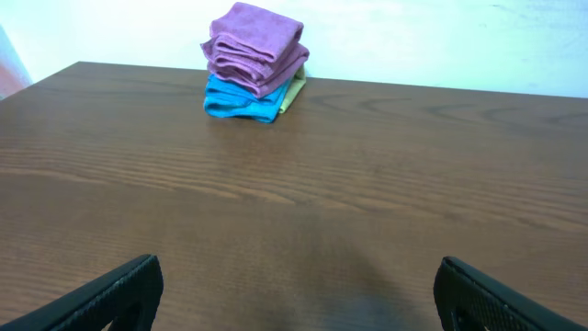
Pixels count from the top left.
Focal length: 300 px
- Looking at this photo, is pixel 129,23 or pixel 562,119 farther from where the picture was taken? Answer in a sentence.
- Between pixel 562,119 and pixel 129,23, the one that lies farther from the camera is pixel 129,23.
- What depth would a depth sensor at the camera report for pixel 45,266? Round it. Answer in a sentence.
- The image puts pixel 45,266 at a depth of 10 inches.
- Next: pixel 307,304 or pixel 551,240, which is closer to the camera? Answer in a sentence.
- Between pixel 551,240 and pixel 307,304, the nearer to the camera turns out to be pixel 307,304.
